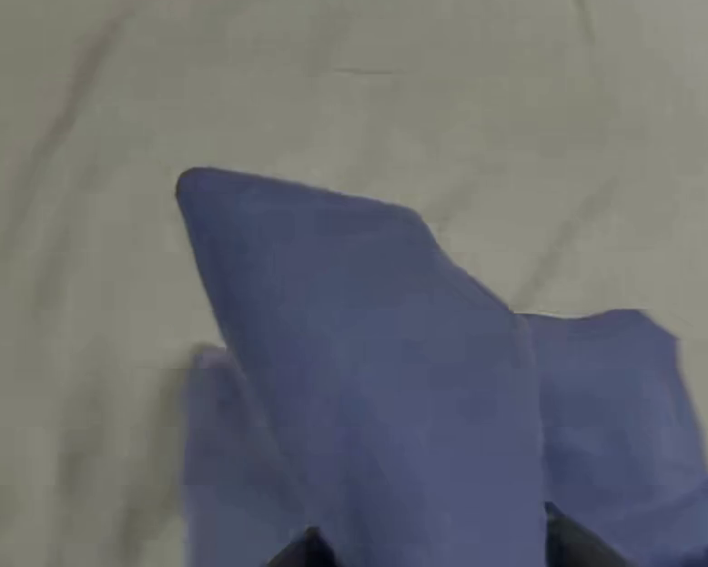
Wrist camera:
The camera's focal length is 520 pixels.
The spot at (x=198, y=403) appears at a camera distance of 22.8 centimeters.
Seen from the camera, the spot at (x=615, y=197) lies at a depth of 31.8 centimeters.
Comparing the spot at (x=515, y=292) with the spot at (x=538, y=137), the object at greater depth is the spot at (x=538, y=137).
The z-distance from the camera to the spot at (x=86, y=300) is 23.4 centimeters.
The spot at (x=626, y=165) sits 33.2 centimeters from the camera.
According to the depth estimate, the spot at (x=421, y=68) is 32.2 centimeters from the camera.
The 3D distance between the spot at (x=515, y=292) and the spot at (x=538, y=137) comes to 11.6 centimeters.
